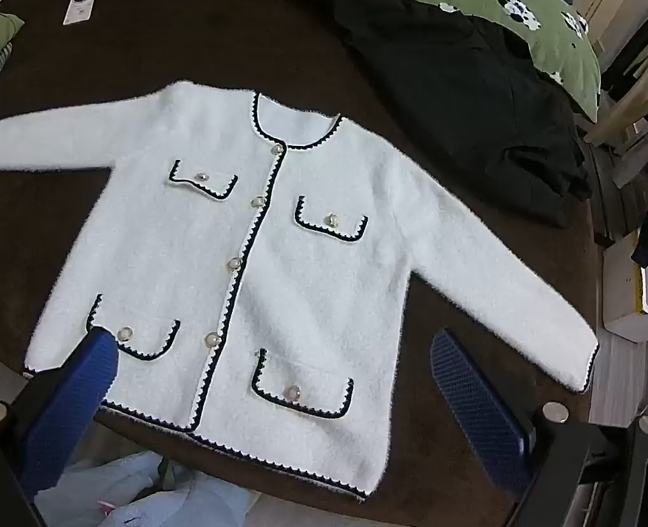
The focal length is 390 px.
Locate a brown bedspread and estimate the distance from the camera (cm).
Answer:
[210,48], 70.4 cm

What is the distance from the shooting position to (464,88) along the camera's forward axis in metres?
0.71

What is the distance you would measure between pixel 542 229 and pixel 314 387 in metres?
0.50

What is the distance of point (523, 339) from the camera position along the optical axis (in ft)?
1.82

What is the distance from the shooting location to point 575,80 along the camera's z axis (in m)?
0.80

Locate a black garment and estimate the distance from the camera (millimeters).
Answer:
[466,99], 696 millimeters

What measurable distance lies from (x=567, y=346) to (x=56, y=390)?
68.5 cm

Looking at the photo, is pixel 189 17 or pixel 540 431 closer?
pixel 540 431

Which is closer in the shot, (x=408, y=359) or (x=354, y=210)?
(x=408, y=359)

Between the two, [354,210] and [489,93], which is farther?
[489,93]

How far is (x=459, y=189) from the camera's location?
25.68 inches

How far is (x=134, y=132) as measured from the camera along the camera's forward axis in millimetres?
584

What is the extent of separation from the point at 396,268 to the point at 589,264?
0.42 m

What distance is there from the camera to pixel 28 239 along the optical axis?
486 millimetres

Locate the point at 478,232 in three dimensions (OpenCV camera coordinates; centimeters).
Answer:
(25.9, -4.6, 62.0)

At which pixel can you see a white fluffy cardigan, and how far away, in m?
(224,265), 0.522 m

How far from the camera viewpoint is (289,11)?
0.79m

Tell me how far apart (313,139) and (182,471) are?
1.831 feet

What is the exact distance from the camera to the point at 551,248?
2.100 ft

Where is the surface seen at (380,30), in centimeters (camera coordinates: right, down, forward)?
(13.8, -50.1, 75.0)
